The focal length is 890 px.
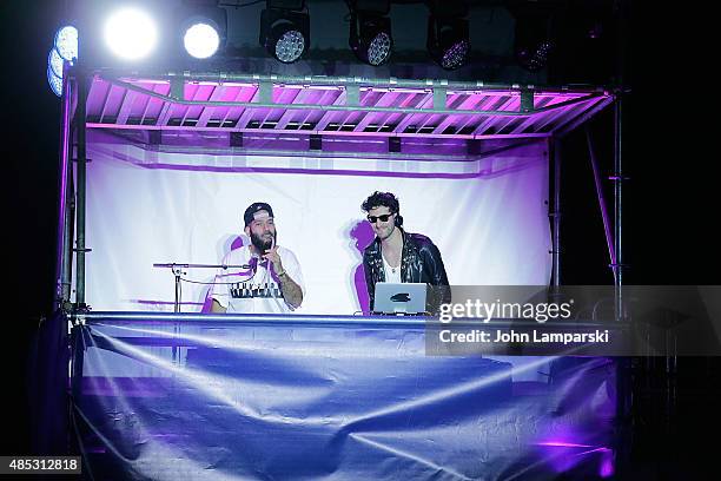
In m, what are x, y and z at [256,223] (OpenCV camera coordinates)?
(-1.10, -0.18, 9.41)

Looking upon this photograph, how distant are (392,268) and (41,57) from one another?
4.13 meters

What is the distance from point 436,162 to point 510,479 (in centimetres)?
446

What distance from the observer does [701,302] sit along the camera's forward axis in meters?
9.13

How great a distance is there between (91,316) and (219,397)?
98cm

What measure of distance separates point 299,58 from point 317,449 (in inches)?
136

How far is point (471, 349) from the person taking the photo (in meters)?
6.13

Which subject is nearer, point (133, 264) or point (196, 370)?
point (196, 370)

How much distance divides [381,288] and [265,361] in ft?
7.46

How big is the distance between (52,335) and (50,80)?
3.23 metres

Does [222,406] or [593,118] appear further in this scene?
[593,118]

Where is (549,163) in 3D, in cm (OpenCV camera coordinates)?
(207, -84, 970)

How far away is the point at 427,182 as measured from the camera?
9.70m

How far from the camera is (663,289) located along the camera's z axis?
30.0 ft

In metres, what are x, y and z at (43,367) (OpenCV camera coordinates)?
(-2.11, 0.84, 5.89)

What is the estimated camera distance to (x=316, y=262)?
948cm

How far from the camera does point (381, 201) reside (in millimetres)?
9695

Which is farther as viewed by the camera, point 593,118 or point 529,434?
point 593,118

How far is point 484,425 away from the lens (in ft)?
19.9

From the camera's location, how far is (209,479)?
5797 mm

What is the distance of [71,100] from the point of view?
284 inches
